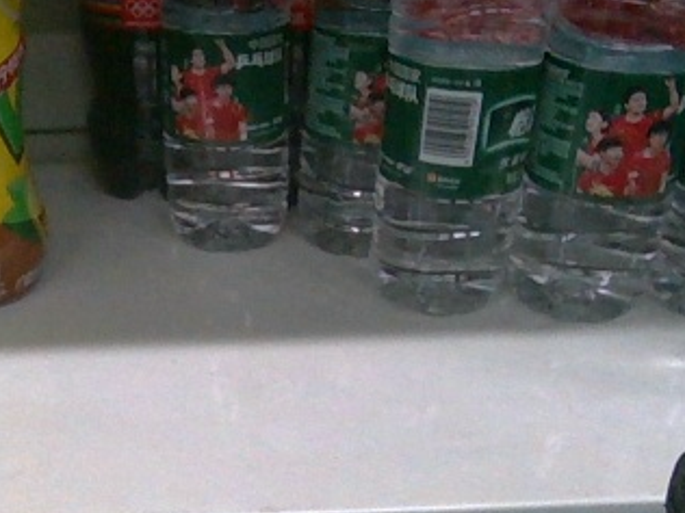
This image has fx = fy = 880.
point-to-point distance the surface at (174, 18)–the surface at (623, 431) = 0.260 m
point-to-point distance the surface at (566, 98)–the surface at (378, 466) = 0.167 m
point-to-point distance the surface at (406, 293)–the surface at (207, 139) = 0.120 m
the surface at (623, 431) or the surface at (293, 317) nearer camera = The surface at (623, 431)
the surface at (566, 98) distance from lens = 0.370 m
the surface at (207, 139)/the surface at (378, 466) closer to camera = The surface at (378, 466)
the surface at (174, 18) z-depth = 0.403 m
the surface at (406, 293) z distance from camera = 0.410 m
